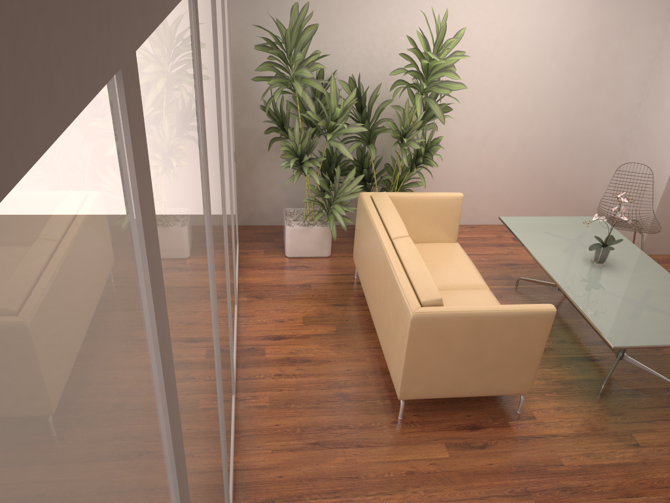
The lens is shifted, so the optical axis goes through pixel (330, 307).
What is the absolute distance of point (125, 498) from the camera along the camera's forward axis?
0.62m

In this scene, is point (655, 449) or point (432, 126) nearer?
point (655, 449)

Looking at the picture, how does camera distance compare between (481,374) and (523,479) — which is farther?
(481,374)

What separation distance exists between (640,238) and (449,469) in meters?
3.78

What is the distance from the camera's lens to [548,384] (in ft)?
13.1

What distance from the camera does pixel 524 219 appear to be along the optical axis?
16.2ft

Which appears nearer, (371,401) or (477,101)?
(371,401)

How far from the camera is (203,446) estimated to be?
5.03 feet

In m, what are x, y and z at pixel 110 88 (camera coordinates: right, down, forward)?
(-0.23, -0.23, 0.60)

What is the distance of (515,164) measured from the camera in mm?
5846

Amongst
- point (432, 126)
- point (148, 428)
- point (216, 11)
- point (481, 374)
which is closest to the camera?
point (148, 428)

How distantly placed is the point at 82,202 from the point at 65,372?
15 cm

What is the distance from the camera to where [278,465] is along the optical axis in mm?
3248

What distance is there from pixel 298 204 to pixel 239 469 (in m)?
3.24

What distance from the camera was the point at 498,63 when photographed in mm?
5282

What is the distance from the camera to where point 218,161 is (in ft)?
8.32

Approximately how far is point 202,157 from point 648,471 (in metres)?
3.10

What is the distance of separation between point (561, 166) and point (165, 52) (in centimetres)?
568

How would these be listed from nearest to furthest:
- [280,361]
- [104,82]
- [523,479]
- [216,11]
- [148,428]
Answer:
1. [104,82]
2. [148,428]
3. [216,11]
4. [523,479]
5. [280,361]

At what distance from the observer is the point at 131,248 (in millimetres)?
681

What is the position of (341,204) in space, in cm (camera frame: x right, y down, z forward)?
(9, -93, 521)

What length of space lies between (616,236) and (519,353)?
6.54 ft

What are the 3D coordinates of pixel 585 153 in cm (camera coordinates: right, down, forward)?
(260, -157, 587)
